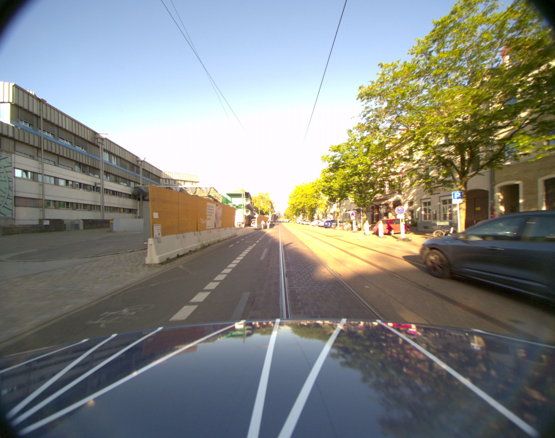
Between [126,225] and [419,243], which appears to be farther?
[126,225]

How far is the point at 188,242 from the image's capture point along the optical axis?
33.2 ft

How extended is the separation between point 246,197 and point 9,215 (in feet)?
128

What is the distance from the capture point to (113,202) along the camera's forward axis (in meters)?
35.2

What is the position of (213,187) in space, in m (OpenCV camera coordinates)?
(-13.94, -6.78, 42.82)

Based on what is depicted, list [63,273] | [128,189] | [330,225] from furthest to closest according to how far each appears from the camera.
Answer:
[128,189] > [330,225] > [63,273]

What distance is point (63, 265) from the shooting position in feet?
25.7

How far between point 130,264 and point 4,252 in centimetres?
848

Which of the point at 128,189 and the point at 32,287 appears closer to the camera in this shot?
the point at 32,287

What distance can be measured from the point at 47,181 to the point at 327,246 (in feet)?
112

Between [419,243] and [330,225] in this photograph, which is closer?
[419,243]

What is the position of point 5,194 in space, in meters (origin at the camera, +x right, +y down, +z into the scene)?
(-26.98, -2.45, 19.59)

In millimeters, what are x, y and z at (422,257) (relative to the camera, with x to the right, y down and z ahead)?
(6576, 1729, 8796)

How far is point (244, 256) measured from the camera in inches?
367

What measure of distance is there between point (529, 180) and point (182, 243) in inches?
792

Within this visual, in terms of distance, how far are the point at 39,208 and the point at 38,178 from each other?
342 centimetres

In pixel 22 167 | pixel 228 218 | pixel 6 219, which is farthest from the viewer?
pixel 22 167

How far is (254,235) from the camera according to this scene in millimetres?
21122

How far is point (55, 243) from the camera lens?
13642 mm

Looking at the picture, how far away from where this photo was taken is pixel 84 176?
29.3 meters

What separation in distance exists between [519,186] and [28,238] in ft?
115

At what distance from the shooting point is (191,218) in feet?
34.8

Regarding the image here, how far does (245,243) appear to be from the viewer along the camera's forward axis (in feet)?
47.4
